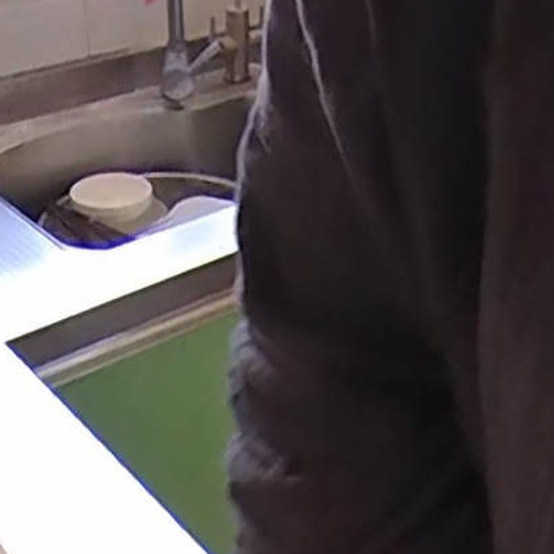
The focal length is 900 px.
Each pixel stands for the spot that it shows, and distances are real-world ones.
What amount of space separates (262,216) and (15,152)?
1.012m

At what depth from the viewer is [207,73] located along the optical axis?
54.13 inches

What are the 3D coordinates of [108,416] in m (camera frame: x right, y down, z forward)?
(-0.176, 0.146, 0.939)

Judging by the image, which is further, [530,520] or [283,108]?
[283,108]

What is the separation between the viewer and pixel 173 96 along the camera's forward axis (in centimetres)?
136.6

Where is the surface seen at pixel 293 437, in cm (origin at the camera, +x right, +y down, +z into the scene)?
(0.6, 5.9, 33.4)

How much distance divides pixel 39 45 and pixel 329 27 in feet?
3.856

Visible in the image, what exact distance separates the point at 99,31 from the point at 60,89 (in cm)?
12.7

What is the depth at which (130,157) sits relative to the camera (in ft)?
4.449

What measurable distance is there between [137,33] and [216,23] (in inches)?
4.98

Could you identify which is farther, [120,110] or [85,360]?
[120,110]

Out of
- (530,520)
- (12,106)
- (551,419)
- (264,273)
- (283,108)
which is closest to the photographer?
(551,419)

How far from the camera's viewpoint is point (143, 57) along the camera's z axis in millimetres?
1395

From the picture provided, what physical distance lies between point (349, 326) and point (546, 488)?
0.320 ft

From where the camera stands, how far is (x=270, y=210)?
0.309 metres

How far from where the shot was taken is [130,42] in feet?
4.549

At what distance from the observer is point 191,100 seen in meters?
1.378

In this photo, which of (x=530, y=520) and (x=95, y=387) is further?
(x=95, y=387)

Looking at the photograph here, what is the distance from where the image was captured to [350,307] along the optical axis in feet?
1.024

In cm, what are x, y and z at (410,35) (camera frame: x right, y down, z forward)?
(3.4, -6.1, 22.9)

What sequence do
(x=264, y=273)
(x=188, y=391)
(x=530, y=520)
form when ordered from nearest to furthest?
(x=530, y=520) → (x=264, y=273) → (x=188, y=391)

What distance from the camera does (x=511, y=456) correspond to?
24.7cm

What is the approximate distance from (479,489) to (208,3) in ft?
3.870
